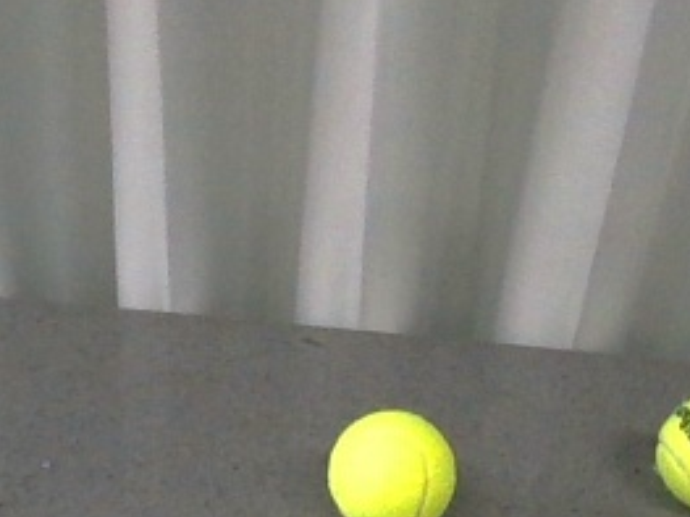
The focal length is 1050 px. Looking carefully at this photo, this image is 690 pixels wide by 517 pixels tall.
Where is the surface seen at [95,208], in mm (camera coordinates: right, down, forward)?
(-178, -35, 744)

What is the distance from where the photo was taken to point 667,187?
724 mm

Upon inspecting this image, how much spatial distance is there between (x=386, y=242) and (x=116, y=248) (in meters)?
0.194

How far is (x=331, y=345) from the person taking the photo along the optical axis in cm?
74.8

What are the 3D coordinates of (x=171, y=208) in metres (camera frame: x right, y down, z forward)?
(-0.119, -0.033, 0.723)

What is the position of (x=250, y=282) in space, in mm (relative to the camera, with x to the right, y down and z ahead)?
(-69, 18, 759)

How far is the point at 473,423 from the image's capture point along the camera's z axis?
26.28 inches

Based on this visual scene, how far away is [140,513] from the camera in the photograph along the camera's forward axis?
54.4cm

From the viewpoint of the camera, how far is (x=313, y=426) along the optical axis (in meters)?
0.644

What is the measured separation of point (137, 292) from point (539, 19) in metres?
0.328

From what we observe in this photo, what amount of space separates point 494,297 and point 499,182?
3.37 inches

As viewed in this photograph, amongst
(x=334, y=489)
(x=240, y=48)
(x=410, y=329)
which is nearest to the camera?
(x=334, y=489)

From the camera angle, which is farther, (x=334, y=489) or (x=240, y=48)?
(x=240, y=48)

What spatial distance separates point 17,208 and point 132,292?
10.2cm

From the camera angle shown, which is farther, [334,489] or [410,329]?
[410,329]

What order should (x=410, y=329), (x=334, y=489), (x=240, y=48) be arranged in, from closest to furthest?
1. (x=334, y=489)
2. (x=240, y=48)
3. (x=410, y=329)

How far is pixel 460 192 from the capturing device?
73.2 centimetres

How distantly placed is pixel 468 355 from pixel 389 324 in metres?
0.060

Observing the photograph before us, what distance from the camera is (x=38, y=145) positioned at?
72.9 centimetres

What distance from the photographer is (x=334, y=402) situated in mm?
674

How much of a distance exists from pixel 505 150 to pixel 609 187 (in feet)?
0.235

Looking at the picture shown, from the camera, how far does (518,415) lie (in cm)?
68.4
